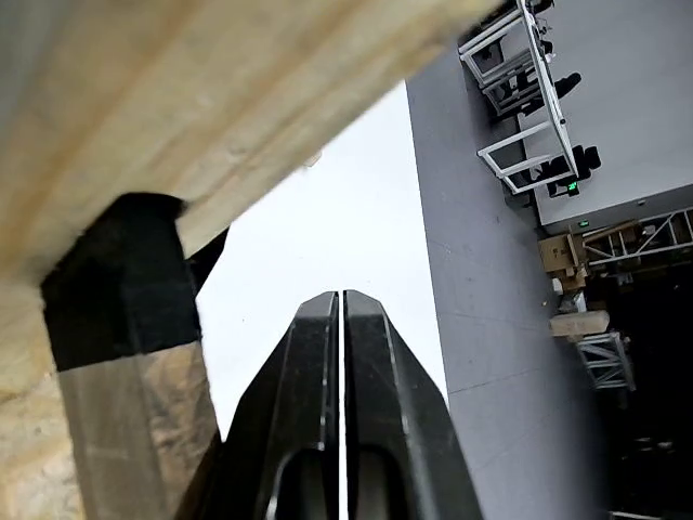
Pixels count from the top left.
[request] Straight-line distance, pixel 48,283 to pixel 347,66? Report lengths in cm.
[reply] I'd say 6.7 centimetres.
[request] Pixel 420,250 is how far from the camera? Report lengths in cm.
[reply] Its depth is about 40.0 centimetres.
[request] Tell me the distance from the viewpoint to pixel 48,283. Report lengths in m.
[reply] 0.063 metres from the camera.
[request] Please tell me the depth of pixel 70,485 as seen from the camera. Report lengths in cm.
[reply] Roughly 11.7 centimetres.
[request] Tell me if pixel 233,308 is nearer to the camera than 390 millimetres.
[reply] yes
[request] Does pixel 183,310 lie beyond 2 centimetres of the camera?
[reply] yes
